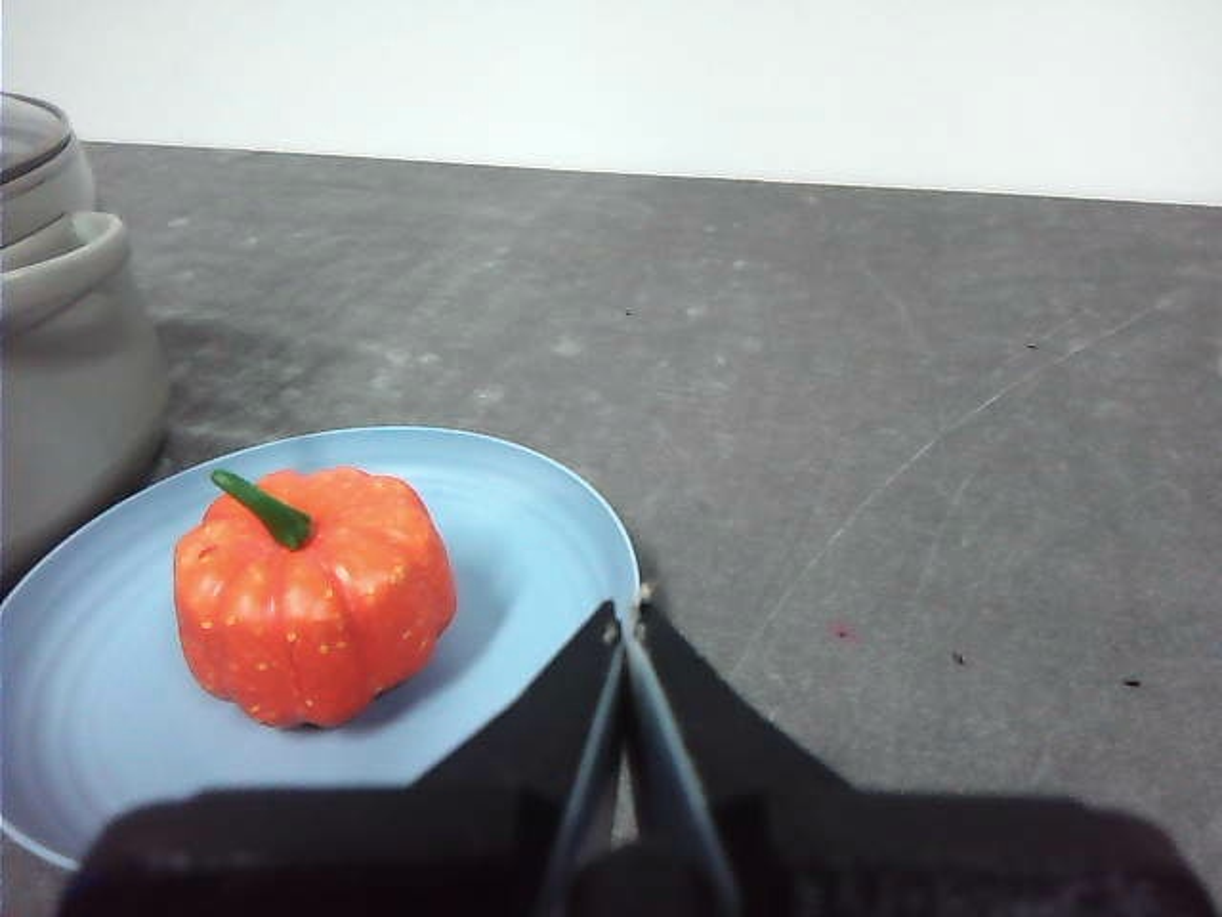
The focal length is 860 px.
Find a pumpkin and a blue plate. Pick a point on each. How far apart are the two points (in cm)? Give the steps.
Pumpkin: pixel (312, 577), depth ≈ 23.8 cm
Blue plate: pixel (111, 730), depth ≈ 25.8 cm
Gap in the image plane ≈ 8.3 cm
Depth gap = 25.8 - 23.8 = 2.0 cm
Total distance = √(gap in the image plane² + depth gap²) = √(8.3² + 2.0²) = 8.5 cm
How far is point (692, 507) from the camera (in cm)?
35.2
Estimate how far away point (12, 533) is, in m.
0.286
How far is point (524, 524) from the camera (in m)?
0.334
